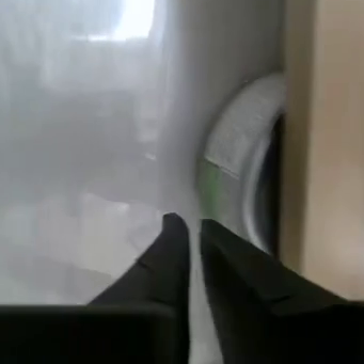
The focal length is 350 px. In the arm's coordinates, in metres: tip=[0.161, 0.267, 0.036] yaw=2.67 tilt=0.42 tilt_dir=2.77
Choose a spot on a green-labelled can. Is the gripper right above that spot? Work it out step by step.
Green-labelled can: pixel (239, 161)
Where the gripper would land: (155, 191)
Offset right in the image ≈ 0.026 m
Offset up in the image ≈ 0.015 m
Image right, in the arm's axes = (cos(yaw), sin(yaw)) = (cos(2.67), sin(2.67)) = (-0.891, 0.454)
Image up, in the arm's axes = (-sin(yaw), cos(yaw)) = (-0.454, -0.891)
Move = offset right · image right + offset up · image up = 0.026 · (-0.891, 0.454) + 0.015 · (-0.454, -0.891) = (-0.030, -0.002) m
New position = tip + move = (0.161, 0.267) + (-0.030, -0.002) = (0.131, 0.265) m
Length of the move = √((-0.030)² + (-0.002)²) = 0.030 m
Lined up (within 0.02 m)? 0.030 ≥ 0.02, so no
